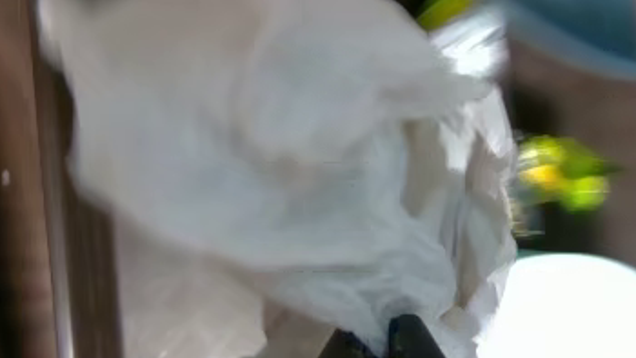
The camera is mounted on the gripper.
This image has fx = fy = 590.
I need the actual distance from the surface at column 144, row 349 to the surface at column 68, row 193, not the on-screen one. ~56 mm.
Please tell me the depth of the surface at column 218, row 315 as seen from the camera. ~203 mm.
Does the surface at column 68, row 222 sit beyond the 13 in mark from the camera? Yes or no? No.
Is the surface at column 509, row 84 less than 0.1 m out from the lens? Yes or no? No.
